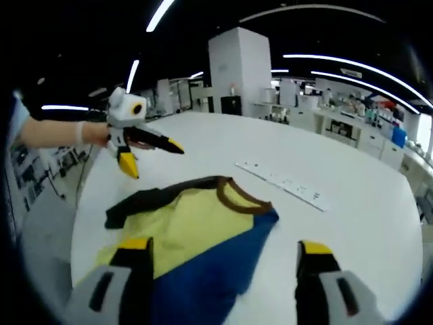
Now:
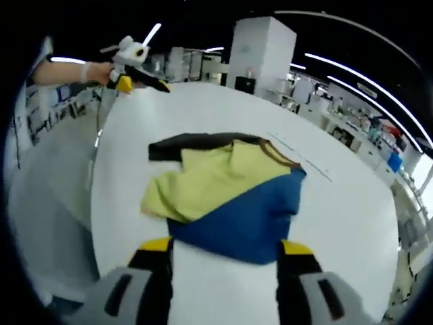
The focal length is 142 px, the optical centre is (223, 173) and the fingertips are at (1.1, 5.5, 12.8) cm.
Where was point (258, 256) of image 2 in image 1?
out of view
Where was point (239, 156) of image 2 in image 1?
[181, 215]
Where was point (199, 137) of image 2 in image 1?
[148, 196]
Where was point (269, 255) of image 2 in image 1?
out of view
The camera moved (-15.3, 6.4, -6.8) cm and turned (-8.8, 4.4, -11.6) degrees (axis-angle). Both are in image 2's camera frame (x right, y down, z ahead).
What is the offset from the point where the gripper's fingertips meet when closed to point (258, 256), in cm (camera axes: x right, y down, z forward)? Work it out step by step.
Match in image 1: out of view, so can't triangulate
Depth by eye ≈ 17.0 cm
Right of the camera ≈ 4.9 cm
Down from the camera ≈ 11.5 cm
From the fingertips = (right, down, depth) − fingertips = (4.9, 11.5, 17.0) − (1.1, 5.5, 12.8) = (3.8, 6.0, 4.2) cm
Is that point where the fingertips would close? no
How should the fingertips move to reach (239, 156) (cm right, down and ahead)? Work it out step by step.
Match in image 1: (181, 215)
Lens distortion: small
Without the rotation = (181, 215) rotated by (8.8, -4.4, 11.6) degrees = (165, 183)
Parallax in x = 165 − 239 = -74 px
Pixels from centre = 165 − 223 = -58 px
Depth = (focal length × move right − pixels from centre × move ahead) ÷ parallax = (142 × (-15.3) − (-58) × (-6.8)) ÷ (-74) = (-2172.6 − 394.4) ÷ (-74) = -2567 ÷ (-74) = 34.7 cm
Right of the camera = (x − centre x) × depth ÷ focal length = (239 − 223) × 34.7 ÷ 142 = 3.9 cm
Down from the camera = (y − centre y) × depth ÷ focal length = (156 − 173) × 34.7 ÷ 142 = -4.2 cm
From the fingertips = (right, down, depth) − fingertips = (3.9, -4.2, 34.7) − (1.1, 5.5, 12.8) = (2.8, -9.7, 21.9) cm
Is that point where the fingertips would close? no
